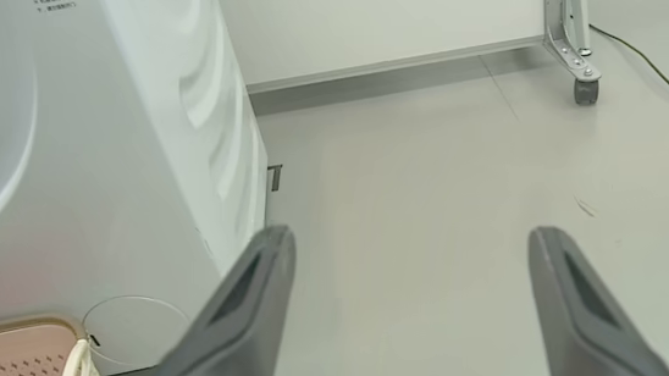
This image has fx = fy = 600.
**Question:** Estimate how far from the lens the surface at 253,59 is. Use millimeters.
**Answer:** 1147 millimeters.

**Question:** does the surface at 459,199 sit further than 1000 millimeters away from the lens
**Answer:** Nope.

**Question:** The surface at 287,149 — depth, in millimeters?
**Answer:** Close to 1104 millimeters.

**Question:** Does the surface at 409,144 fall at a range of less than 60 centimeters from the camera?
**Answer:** Nope.

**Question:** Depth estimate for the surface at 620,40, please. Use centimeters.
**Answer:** Around 120.7 centimeters.

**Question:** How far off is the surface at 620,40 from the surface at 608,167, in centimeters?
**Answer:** About 48.9 centimeters, straight-line.

